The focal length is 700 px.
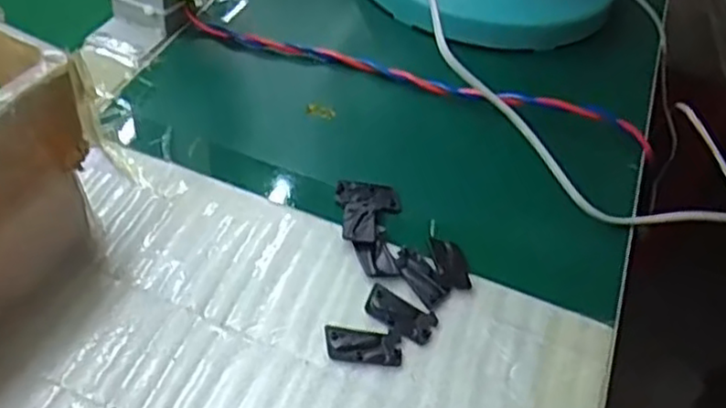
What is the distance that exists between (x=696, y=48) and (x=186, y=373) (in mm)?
997

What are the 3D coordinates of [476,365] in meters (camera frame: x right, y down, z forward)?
(0.050, 0.071, 0.312)

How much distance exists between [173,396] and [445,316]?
0.127 metres

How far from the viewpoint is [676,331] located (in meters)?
1.060

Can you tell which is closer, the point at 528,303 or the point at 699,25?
the point at 528,303

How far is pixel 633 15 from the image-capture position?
0.502m

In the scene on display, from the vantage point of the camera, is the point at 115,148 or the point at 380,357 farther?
the point at 115,148

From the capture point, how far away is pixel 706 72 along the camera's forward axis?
1.065 m

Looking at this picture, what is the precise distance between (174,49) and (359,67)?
0.386 ft

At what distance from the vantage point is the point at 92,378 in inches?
11.10

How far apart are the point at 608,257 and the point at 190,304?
213 mm

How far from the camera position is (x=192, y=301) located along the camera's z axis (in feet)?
1.031

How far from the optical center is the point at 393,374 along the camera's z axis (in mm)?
303

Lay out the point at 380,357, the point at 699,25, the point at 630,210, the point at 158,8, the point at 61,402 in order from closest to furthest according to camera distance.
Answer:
the point at 61,402
the point at 380,357
the point at 630,210
the point at 158,8
the point at 699,25

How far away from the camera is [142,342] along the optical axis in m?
0.297

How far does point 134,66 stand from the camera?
0.430 meters

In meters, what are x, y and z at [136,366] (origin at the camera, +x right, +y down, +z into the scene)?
(-0.095, 0.068, 0.289)

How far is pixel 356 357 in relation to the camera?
12.03 inches

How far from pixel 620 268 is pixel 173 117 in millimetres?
258

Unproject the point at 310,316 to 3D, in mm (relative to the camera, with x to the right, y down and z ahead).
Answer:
(-24, 51, 316)

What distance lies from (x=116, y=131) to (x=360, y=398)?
20.6 cm

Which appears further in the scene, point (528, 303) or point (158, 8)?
point (158, 8)

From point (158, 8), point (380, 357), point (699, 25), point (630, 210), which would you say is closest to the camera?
point (380, 357)
